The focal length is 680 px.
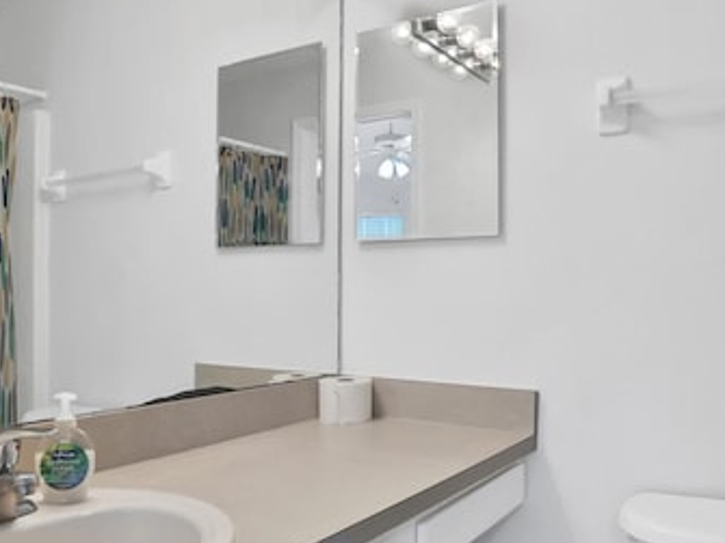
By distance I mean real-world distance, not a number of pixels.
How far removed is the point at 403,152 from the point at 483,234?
0.32 metres

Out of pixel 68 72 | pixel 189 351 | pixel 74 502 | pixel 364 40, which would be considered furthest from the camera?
pixel 364 40

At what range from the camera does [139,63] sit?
4.61 feet

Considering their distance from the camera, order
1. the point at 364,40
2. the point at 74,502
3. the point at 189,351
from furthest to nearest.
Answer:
the point at 364,40 → the point at 189,351 → the point at 74,502

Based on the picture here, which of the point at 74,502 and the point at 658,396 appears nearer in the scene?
the point at 74,502

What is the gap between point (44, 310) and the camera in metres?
1.25

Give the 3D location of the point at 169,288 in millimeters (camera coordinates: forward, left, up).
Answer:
(1472, 410, -40)

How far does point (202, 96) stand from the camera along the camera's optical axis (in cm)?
157

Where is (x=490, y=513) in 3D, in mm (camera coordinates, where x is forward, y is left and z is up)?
(1405, -273, -516)

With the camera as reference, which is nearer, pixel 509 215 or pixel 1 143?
pixel 1 143

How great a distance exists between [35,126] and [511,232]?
101 centimetres

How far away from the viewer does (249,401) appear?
1.61 metres

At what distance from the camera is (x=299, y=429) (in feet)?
5.46

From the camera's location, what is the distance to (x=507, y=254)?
1.60 metres

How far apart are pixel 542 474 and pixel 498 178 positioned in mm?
705

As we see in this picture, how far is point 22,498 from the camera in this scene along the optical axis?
1.03 metres

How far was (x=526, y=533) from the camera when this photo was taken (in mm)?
1559

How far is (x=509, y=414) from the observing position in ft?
5.15

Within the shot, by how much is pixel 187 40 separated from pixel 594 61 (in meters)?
0.90

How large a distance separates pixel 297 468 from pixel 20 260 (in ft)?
2.05

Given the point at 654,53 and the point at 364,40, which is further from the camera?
the point at 364,40

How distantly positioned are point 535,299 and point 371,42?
83 cm

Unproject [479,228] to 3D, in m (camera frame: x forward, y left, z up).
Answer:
(1.62, -0.28, 0.10)
